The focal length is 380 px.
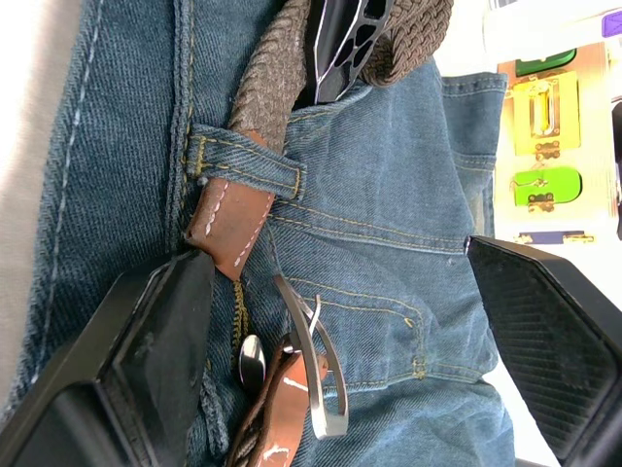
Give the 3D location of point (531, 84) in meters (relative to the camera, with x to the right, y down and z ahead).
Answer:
(0.306, -0.199, 0.520)

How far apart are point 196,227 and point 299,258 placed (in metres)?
0.050

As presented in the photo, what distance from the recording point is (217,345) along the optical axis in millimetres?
104

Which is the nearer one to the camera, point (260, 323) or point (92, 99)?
point (92, 99)

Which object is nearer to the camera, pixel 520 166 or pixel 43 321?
pixel 43 321

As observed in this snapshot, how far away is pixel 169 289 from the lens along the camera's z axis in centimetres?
7.0

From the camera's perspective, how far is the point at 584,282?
0.225 ft

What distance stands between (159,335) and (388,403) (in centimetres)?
13.5

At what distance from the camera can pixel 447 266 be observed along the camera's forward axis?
24.4cm

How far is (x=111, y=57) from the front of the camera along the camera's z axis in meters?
0.086

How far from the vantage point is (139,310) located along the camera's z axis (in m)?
0.063

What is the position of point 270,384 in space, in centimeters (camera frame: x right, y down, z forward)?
(-1.0, 4.0, 9.9)

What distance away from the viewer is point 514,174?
515 millimetres

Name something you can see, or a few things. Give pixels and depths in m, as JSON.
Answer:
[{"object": "buckle", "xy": [317, 364], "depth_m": 0.094}, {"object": "braided belt", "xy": [277, 68], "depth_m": 0.122}]

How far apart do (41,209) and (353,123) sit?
132mm

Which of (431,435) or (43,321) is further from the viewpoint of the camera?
(431,435)

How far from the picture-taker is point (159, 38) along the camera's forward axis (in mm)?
96

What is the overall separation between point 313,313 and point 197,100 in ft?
0.238
